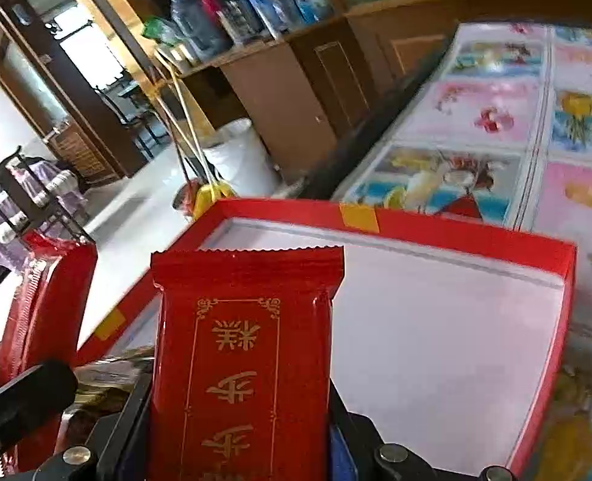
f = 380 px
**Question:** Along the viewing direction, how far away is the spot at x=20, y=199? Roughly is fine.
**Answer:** 212 cm

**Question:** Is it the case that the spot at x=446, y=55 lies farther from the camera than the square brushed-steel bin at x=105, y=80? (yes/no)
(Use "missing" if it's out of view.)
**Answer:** missing

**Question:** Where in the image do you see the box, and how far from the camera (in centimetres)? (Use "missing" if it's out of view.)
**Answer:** x=436, y=331, 17 cm

